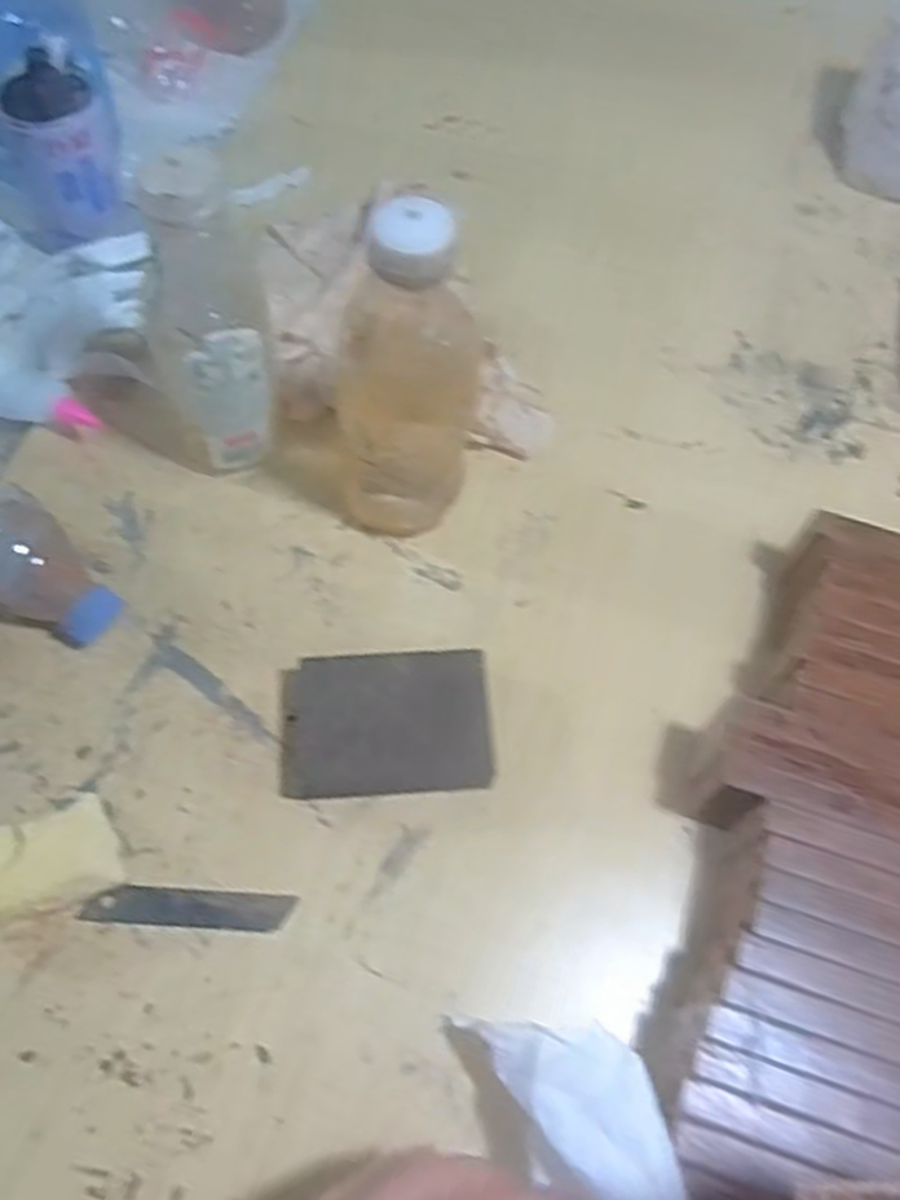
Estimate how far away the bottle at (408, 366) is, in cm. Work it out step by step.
Endpoints: (430, 197), (393, 539)
True size ≈ 17.7 cm
Size in pixels = sqrt((430 - 393)^2 + (539 - 197)^2) = 344 px
Focal length ≈ 980 px
Distance from the camera = focal length * true size / size in pixels = 980 * 17.7 / 344 = 50.4 cm
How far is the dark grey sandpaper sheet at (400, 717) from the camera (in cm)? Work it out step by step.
Endpoints: (281, 731), (490, 718)
True size ≈ 10.8 cm
Size in pixels = sqrt((490 - 281)^2 + (731 - 718)^2) = 209 px
Distance from the camera = focal length * true size / size in pixels = 980 * 10.8 / 209 = 50.6 cm
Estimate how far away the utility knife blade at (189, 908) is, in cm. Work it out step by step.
Endpoints: (88, 901), (289, 915)
True size ≈ 9.7 cm
Size in pixels = sqrt((289 - 88)^2 + (915 - 901)^2) = 201 px
Distance from the camera = focal length * true size / size in pixels = 980 * 9.7 / 201 = 47.3 cm
